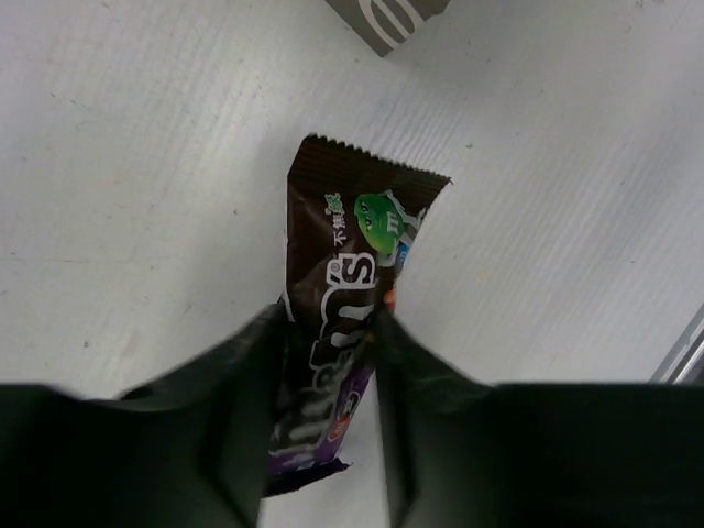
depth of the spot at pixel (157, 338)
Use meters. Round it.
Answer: 0.15
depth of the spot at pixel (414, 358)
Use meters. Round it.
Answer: 0.10
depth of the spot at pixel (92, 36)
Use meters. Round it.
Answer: 0.13
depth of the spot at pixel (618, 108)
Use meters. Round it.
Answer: 0.16
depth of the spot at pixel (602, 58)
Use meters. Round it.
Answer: 0.15
